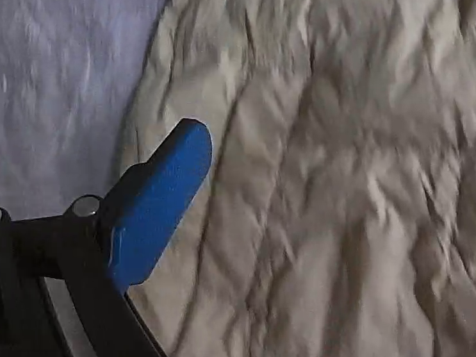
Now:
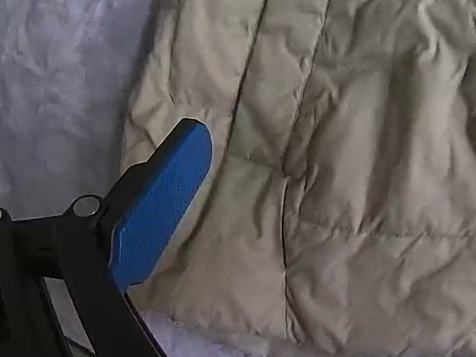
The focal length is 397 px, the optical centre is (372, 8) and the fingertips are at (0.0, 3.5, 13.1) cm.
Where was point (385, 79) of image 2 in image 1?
[337, 243]
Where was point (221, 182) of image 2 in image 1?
[195, 310]
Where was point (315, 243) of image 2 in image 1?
out of view
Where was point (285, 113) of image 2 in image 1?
[246, 261]
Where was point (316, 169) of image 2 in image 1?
[275, 314]
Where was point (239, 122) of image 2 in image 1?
[205, 266]
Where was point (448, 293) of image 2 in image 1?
out of view
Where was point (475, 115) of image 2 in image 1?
[422, 279]
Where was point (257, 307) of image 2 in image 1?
out of view
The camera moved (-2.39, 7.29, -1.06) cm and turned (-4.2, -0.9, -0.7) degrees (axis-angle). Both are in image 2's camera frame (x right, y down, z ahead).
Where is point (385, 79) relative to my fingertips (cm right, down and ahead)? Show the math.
Match in image 1: (337, 243)
Lens distortion: too large to triangulate
Depth ≈ 20.0 cm
Right of the camera = (x - centre x) · depth / focal length = (385 - 372) · 20.0 / 397 = 0.7 cm
Down from the camera = (y - centre y) · depth / focal length = (79 - 8) · 20.0 / 397 = 3.6 cm
From the fingertips = (right, down, depth) - fingertips = (0.7, 3.6, 20.0) - (0.0, 3.5, 13.1) = (0.7, 0.1, 6.9) cm
If I closed now, would that point be between the fingertips? no
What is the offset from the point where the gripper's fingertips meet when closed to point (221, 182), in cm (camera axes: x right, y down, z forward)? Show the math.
Match in image 1: (195, 310)
Lens distortion: too large to triangulate
Depth ≈ 19.3 cm
Right of the camera ≈ -8.3 cm
Down from the camera ≈ 9.7 cm
From the fingertips = (right, down, depth) - fingertips = (-8.3, 9.7, 19.3) - (0.0, 3.5, 13.1) = (-8.3, 6.2, 6.2) cm
If I closed now, would that point be between the fingertips? no
